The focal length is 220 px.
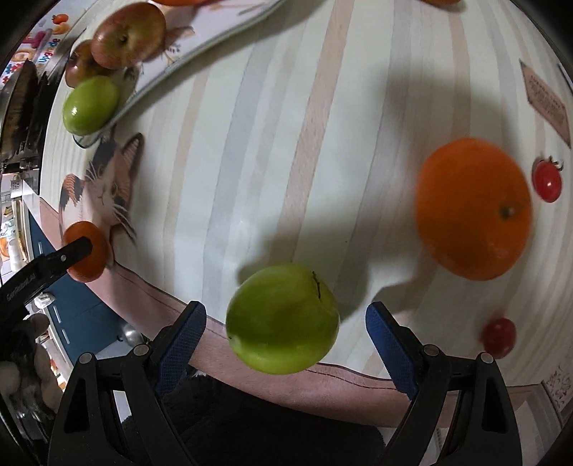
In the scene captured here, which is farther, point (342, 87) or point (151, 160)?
point (151, 160)

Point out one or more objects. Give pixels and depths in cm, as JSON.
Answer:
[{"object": "green apple", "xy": [283, 318], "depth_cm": 9.9}, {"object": "striped mat", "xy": [269, 143], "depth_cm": 12.1}]

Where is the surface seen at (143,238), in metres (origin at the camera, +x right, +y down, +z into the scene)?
(-0.128, -0.005, 0.170)

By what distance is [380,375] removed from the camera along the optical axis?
0.442 feet

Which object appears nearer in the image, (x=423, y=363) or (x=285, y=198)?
(x=423, y=363)

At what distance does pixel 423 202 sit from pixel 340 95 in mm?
75

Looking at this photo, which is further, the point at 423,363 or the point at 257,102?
the point at 257,102

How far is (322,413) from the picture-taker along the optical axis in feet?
0.527

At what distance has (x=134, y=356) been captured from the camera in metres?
0.063

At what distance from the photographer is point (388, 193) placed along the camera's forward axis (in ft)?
0.358

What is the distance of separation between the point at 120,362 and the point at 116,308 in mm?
229

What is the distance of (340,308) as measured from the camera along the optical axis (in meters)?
0.132

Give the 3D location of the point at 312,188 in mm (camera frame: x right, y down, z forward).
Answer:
(15, -31, 121)

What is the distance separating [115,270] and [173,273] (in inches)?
4.30

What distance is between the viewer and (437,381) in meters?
0.051

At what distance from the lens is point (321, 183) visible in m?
0.119

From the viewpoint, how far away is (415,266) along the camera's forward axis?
113 mm

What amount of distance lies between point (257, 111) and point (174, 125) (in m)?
0.070
